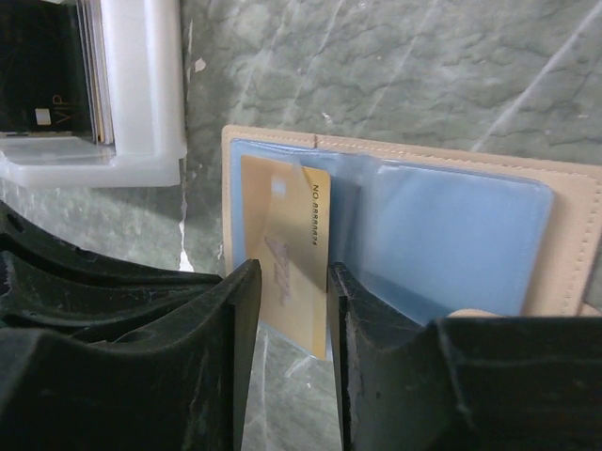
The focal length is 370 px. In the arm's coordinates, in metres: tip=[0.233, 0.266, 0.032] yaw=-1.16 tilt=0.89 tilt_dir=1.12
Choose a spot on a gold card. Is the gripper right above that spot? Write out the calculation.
Gold card: at (285, 196)
Spot straight below the gripper: (314, 258)
Error right in the image ≈ -0.015 m
Error up in the image ≈ 0.025 m
Image right, in the arm's axes = (cos(yaw), sin(yaw)) = (cos(-1.16), sin(-1.16)) = (0.399, -0.917)
Image up, in the arm's axes = (-sin(yaw), cos(yaw)) = (0.917, 0.399)
Move = error right × image right + error up × image up = -0.015 × (0.399, -0.917) + 0.025 × (0.917, 0.399) = (0.017, 0.024) m
New position = tip + move = (0.233, 0.266) + (0.017, 0.024) = (0.250, 0.290) m
Distance to move = √(0.017² + 0.024²) = 0.029 m
Lined up (within 0.02 m)? 0.029 ≥ 0.02, so no
